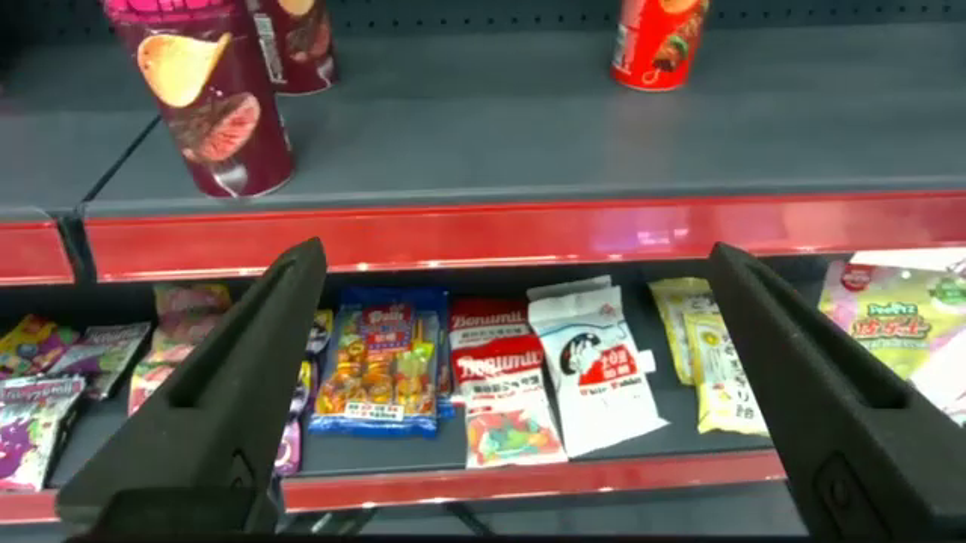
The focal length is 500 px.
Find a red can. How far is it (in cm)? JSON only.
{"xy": [658, 29], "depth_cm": 39.0}
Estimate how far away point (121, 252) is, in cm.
31.4
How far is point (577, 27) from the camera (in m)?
0.526
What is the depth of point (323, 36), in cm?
40.9
